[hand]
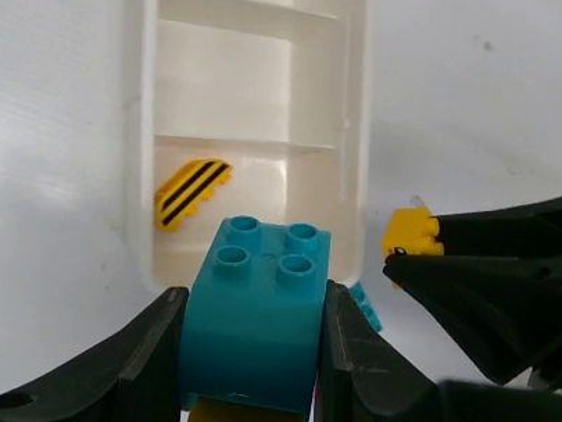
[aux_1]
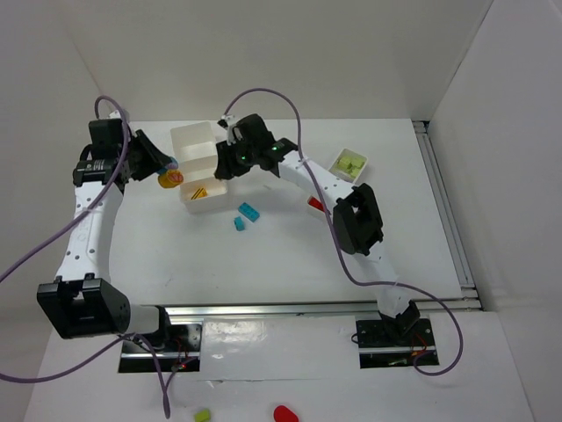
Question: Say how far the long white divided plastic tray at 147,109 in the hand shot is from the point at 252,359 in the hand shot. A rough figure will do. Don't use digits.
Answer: twenty centimetres

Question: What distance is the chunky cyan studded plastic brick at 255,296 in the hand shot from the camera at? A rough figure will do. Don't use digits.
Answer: thirteen centimetres

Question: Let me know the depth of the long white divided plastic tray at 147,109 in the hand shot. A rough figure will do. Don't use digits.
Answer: twenty-nine centimetres

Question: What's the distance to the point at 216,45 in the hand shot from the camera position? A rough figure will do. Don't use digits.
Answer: forty centimetres

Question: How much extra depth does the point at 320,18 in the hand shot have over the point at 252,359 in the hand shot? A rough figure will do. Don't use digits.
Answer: twenty-five centimetres

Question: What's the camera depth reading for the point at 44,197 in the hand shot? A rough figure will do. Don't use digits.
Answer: thirty-five centimetres

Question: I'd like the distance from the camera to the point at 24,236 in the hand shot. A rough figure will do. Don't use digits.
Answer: thirty-four centimetres

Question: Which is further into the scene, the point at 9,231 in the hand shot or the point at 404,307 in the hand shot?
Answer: the point at 404,307 in the hand shot

